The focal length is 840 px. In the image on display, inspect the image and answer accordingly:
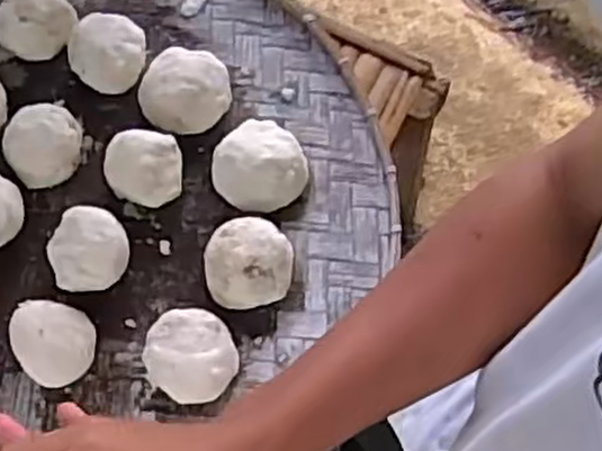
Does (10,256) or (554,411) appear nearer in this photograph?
(554,411)

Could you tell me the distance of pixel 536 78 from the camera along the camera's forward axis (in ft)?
5.58

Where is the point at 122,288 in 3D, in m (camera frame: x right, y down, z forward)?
(-0.171, 0.060, 0.783)

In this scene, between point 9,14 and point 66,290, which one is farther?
point 9,14

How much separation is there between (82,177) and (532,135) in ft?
3.34

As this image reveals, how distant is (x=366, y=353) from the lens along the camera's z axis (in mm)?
445

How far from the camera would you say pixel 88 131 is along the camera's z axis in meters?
0.84

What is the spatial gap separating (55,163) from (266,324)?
0.830ft

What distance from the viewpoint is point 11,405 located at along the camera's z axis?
0.74 meters

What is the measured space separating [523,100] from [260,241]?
3.217 ft

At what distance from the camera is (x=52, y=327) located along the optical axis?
0.72 metres

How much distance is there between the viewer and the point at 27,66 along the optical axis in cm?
85.3

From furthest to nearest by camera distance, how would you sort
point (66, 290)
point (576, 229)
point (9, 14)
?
point (9, 14), point (66, 290), point (576, 229)

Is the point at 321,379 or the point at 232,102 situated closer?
the point at 321,379

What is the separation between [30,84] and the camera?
85.2cm

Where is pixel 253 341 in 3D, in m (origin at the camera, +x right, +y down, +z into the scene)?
(-0.045, 0.110, 0.781)

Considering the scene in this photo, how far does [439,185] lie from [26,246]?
36.20 inches

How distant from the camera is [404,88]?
1.15 metres

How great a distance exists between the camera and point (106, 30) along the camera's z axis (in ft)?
2.75

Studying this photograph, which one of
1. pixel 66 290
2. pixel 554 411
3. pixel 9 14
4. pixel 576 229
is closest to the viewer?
pixel 554 411

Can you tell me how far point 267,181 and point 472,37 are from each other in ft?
3.31

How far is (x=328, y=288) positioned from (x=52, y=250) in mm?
262

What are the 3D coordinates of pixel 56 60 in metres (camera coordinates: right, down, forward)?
(-0.253, -0.170, 0.858)
